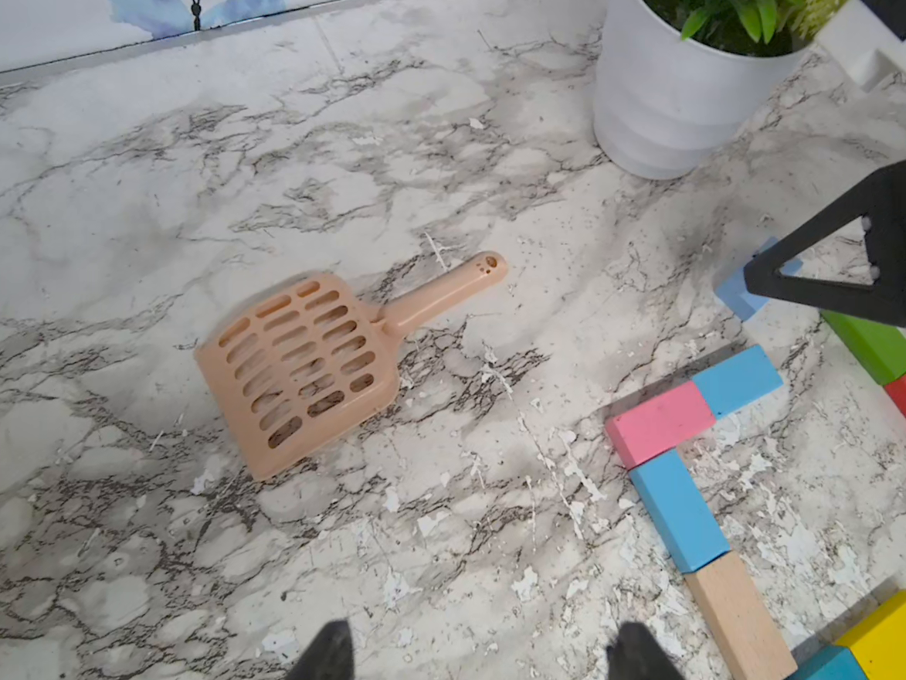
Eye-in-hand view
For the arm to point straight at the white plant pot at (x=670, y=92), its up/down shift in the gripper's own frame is 7.4cm up.
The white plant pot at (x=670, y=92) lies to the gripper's right.
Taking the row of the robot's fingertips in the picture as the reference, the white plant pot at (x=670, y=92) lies above it.
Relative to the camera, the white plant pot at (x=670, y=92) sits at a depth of 33.4cm.
